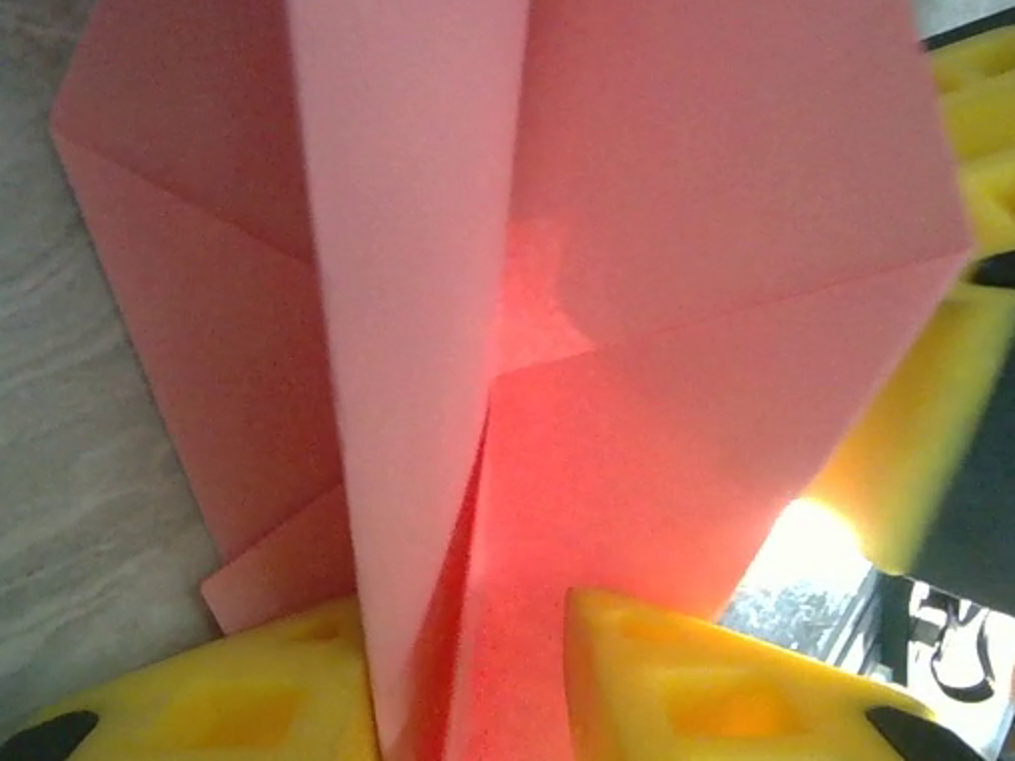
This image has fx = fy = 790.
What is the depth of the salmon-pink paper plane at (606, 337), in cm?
7.0
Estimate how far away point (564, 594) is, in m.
0.09
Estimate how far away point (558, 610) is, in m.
0.09
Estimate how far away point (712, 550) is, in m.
0.08
